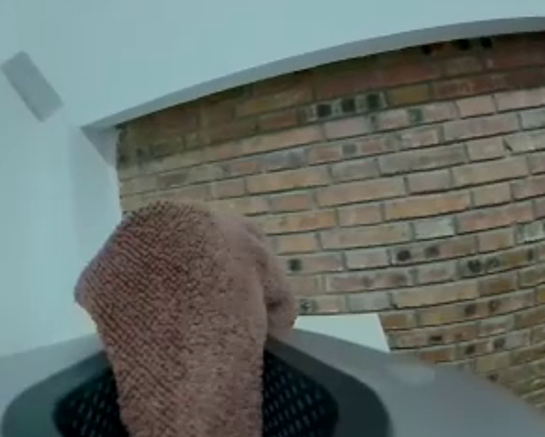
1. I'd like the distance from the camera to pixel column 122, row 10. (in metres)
0.715
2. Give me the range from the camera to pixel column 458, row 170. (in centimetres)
73.0
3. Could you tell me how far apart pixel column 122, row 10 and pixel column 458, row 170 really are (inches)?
45.0
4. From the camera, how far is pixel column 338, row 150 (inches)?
31.0
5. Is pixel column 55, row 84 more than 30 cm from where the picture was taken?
yes
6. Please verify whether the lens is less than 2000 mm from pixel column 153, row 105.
yes
